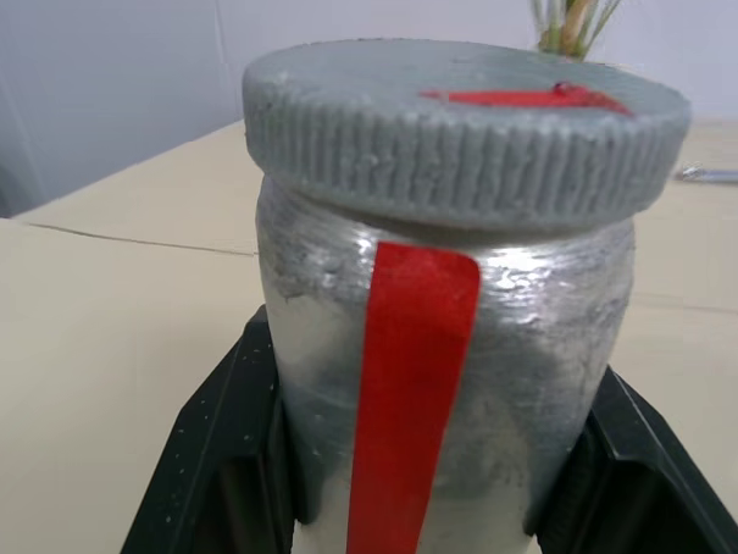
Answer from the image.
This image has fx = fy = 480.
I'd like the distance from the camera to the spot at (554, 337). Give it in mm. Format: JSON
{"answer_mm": 54}
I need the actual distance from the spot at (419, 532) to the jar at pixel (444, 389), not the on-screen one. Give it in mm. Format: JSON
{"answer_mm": 22}
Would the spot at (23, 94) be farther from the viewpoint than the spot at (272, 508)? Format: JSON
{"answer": true}
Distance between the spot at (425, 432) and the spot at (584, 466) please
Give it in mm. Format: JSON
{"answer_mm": 23}
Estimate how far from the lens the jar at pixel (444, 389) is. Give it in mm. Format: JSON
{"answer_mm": 54}
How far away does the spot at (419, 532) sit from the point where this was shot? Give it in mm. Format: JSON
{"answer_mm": 62}
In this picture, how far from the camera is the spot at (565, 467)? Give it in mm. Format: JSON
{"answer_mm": 64}
